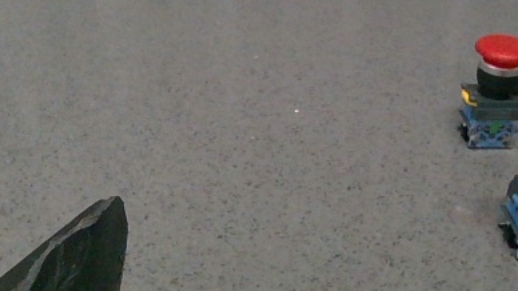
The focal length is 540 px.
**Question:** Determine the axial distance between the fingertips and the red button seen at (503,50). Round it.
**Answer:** About 24 cm.

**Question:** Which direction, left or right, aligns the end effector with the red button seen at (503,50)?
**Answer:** Right.

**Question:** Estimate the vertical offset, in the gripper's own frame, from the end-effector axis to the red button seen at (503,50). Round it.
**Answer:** Down 8 cm.

